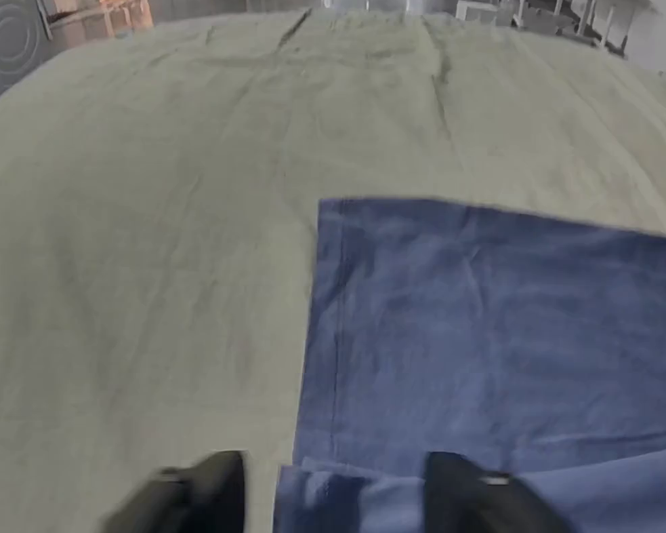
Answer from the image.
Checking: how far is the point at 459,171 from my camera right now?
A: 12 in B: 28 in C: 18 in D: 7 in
A
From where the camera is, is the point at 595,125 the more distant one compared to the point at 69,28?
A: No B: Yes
A
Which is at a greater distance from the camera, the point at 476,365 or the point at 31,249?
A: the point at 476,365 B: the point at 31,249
B
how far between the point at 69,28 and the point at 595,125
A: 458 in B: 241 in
B
